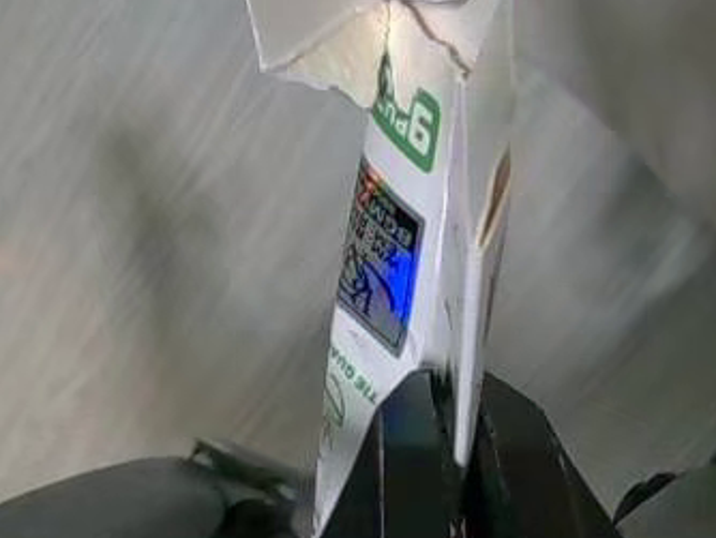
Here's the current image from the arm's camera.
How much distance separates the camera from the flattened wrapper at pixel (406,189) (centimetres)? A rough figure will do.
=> 13 cm
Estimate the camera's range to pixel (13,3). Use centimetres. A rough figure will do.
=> 81 cm
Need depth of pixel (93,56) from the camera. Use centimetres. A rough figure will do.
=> 77 cm
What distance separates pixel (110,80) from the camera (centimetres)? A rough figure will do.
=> 76 cm
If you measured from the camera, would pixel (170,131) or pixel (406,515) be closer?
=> pixel (406,515)
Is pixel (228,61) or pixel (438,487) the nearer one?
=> pixel (438,487)
